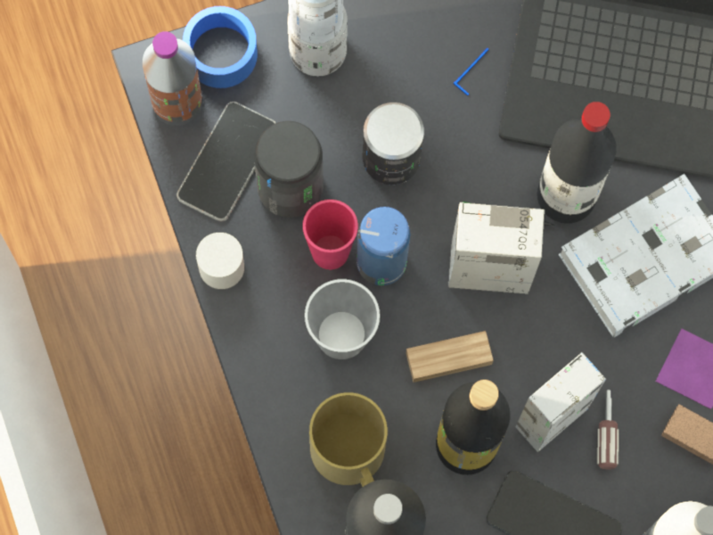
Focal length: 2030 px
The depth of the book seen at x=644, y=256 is 2.53 m.
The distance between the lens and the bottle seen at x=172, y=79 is 2.46 m.
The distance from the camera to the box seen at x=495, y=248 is 2.39 m.
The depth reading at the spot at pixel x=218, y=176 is 2.58 m.
